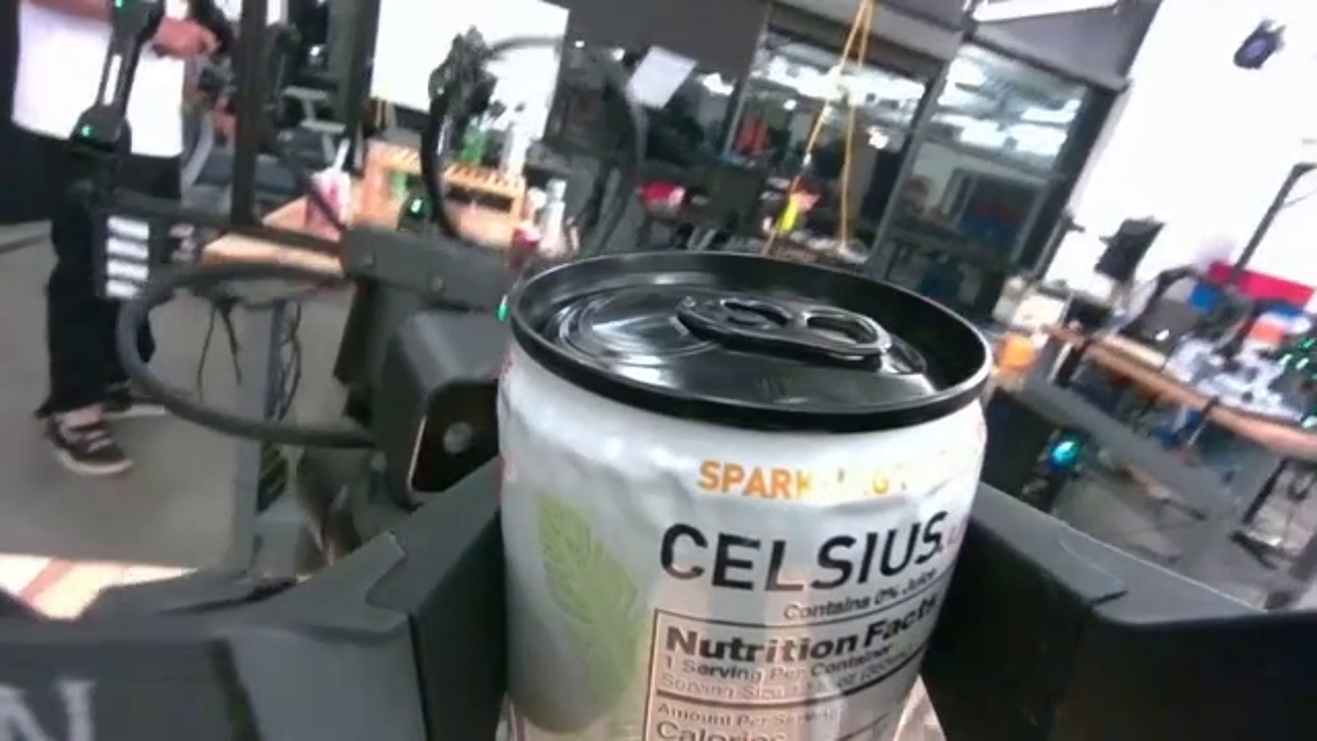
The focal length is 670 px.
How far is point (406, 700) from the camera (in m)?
0.061
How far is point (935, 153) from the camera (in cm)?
447.4
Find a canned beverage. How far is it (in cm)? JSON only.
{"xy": [743, 418], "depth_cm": 5.8}
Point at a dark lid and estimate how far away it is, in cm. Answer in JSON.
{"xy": [743, 340], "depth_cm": 7.1}
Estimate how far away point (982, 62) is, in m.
4.324
